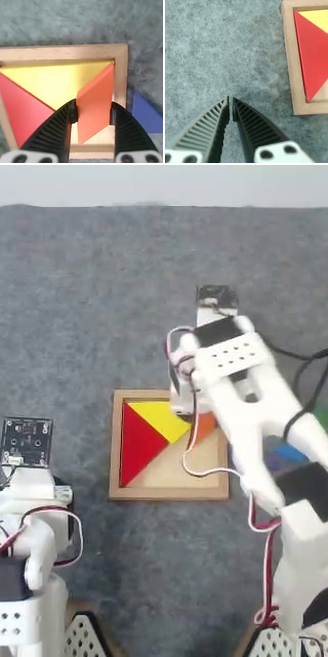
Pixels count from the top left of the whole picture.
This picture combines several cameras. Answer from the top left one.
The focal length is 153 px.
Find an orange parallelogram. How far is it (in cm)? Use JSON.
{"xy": [95, 100], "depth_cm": 11.5}
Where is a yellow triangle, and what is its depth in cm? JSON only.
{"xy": [52, 79], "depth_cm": 13.1}
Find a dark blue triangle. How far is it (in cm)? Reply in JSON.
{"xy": [145, 117], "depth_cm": 14.4}
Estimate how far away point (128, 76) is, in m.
0.135
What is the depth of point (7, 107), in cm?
14.4
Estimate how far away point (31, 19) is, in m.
0.121
